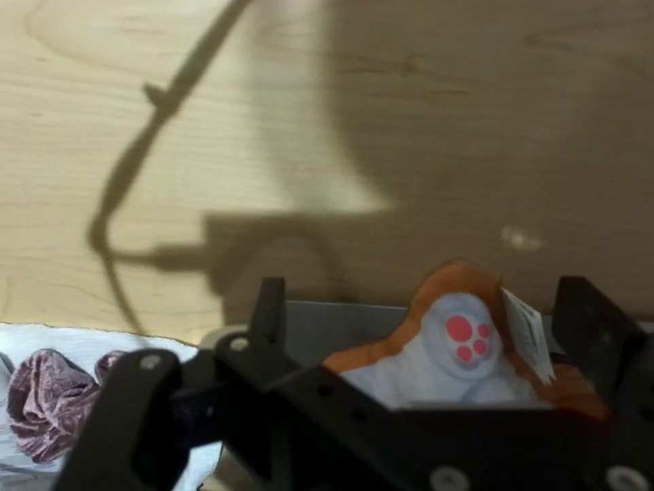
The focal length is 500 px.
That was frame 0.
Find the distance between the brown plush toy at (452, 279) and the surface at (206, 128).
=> about 12.8 centimetres
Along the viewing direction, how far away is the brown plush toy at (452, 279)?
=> about 19.4 centimetres
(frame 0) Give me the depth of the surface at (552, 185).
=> about 22.4 centimetres
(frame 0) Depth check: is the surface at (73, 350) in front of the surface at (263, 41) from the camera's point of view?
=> no
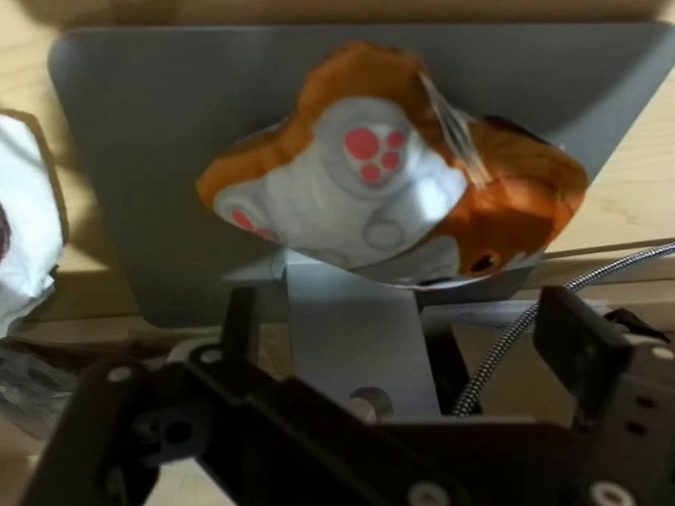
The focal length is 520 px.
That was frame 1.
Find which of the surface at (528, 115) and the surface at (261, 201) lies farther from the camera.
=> the surface at (528, 115)
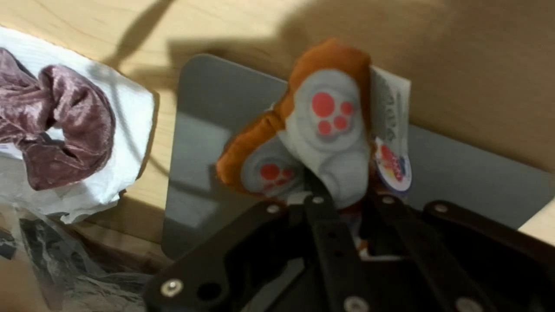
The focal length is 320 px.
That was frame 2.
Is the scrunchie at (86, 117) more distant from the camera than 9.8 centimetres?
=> yes
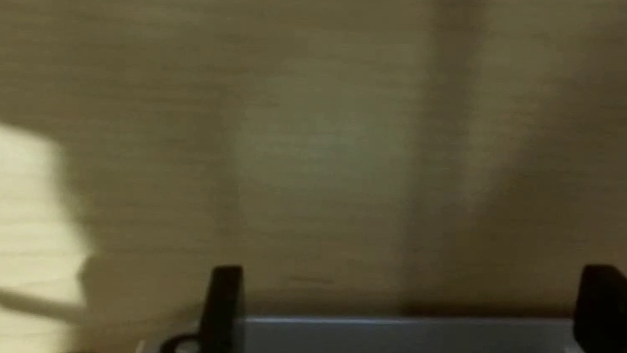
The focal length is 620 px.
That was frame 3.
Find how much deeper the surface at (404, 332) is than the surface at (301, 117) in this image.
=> about 3.8 centimetres
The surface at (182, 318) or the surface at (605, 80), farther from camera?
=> the surface at (182, 318)
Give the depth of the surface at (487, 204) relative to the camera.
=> about 16.6 centimetres
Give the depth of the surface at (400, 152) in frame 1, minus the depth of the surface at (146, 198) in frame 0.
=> -9.5 centimetres
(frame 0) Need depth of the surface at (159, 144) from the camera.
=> about 23.3 centimetres
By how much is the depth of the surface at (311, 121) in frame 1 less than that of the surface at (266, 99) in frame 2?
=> 4.0 centimetres
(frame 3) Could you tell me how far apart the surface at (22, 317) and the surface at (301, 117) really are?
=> about 10.8 centimetres
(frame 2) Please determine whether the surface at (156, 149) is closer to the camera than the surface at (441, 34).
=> no
